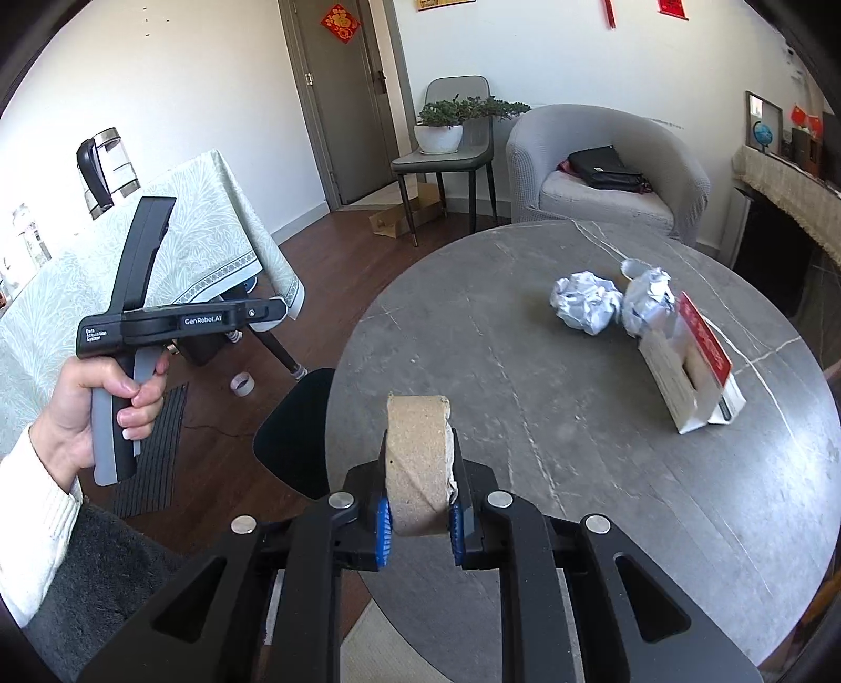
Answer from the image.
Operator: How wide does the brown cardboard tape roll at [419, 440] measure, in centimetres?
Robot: ~1.9 cm
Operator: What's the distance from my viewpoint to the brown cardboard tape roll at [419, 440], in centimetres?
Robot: ~9.0 cm
